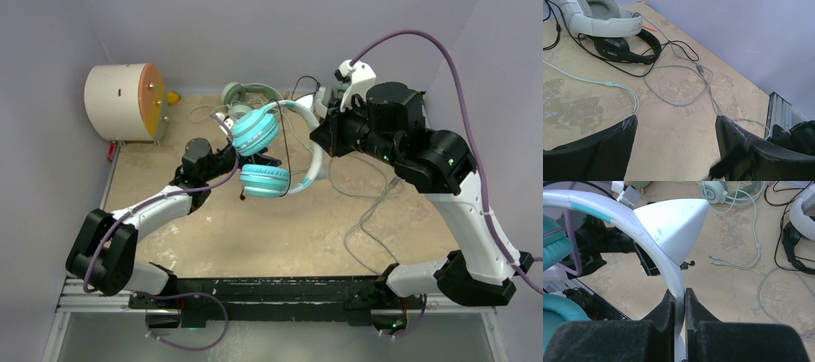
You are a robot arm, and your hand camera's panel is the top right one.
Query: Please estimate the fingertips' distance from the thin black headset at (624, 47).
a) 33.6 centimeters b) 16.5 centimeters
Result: a
